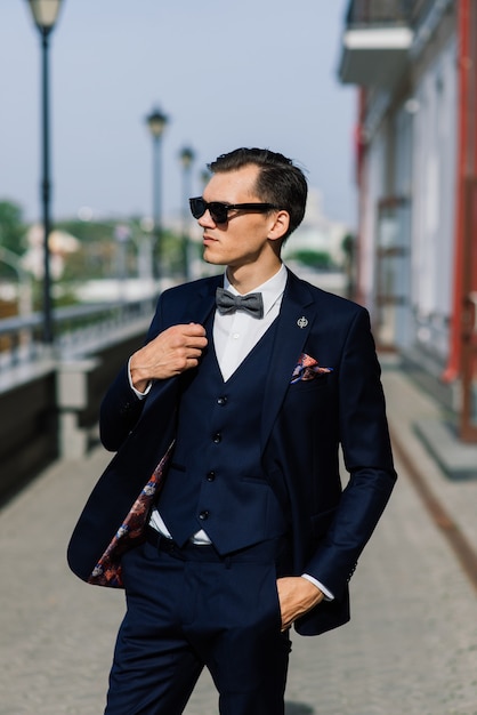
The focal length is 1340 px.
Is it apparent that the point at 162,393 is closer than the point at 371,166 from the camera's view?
Yes

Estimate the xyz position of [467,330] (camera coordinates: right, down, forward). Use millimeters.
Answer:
(2151, -252, 12578)

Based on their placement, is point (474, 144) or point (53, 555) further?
point (474, 144)

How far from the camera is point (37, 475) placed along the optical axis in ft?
39.9

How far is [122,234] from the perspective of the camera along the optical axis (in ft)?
158

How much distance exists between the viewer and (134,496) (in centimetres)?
336

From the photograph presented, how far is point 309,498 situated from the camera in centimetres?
329

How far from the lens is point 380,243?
29.2 m

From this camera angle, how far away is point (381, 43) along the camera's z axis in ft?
82.5

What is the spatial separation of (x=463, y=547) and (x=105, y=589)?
247 centimetres

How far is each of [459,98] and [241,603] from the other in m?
15.0

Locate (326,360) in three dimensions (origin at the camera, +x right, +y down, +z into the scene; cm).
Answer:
(22, 1, 331)

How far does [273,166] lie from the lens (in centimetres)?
331

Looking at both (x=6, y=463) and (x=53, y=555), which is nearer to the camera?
(x=53, y=555)

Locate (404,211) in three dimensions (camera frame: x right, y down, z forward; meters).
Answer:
(3.37, -2.95, 27.16)

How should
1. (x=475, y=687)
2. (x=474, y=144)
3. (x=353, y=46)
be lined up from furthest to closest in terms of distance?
(x=353, y=46)
(x=474, y=144)
(x=475, y=687)

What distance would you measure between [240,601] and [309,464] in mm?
373

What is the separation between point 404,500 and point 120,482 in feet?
25.5

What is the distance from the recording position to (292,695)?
5699 millimetres

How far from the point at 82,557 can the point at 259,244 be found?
0.93 metres

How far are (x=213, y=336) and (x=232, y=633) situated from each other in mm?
737

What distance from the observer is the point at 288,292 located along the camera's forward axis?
3.41 m

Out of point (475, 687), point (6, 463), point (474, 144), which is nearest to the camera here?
point (475, 687)
